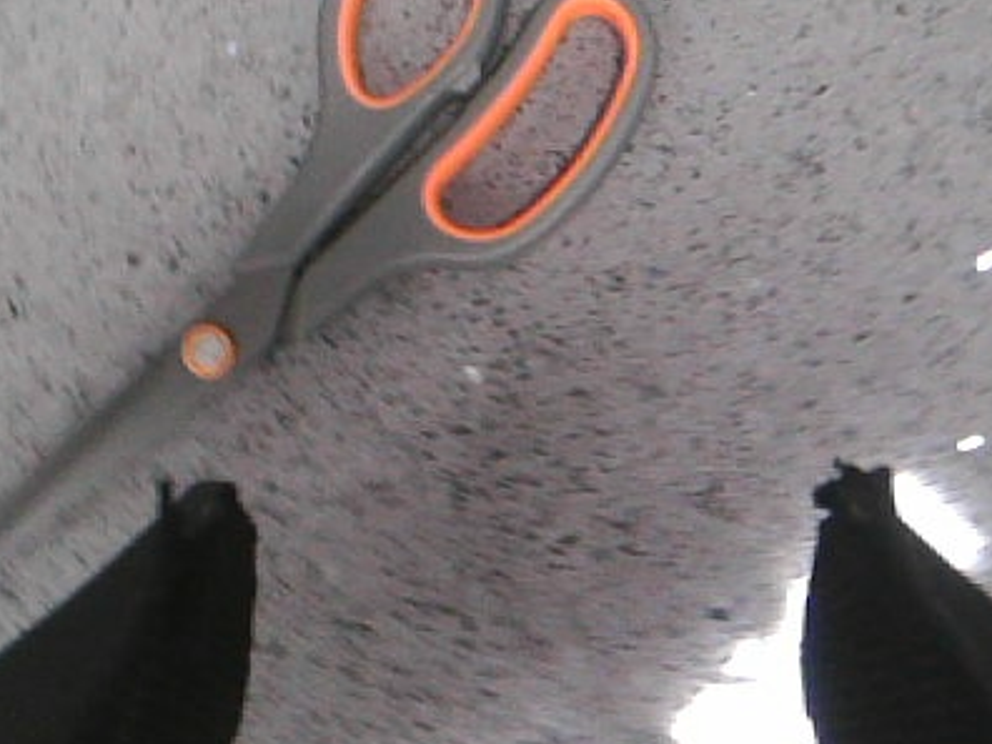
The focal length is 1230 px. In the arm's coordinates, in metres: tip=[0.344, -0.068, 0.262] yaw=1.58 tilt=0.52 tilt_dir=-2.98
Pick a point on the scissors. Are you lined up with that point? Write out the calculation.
Scissors: at (366, 214)
Spot straight below the gripper: (574, 488)
Gap right in the image ≈ -0.046 m
Gap up in the image ≈ 0.056 m
Image right, in the arm's axes = (cos(yaw), sin(yaw)) = (cos(1.58), sin(1.58)) = (-0.009, 1.000)
Image up, in the arm's axes = (-sin(yaw), cos(yaw)) = (-1.000, -0.009)
Move = gap right × image right + gap up × image up = -0.046 × (-0.009, 1.000) + 0.056 × (-1.000, -0.009) = (-0.056, -0.047) m
New position = tip + move = (0.344, -0.068) + (-0.056, -0.047) = (0.288, -0.115) m
Distance to move = √((-0.056)² + (-0.047)²) = 0.073 m
Lined up (within 0.02 m)? 0.073 ≥ 0.02, so no
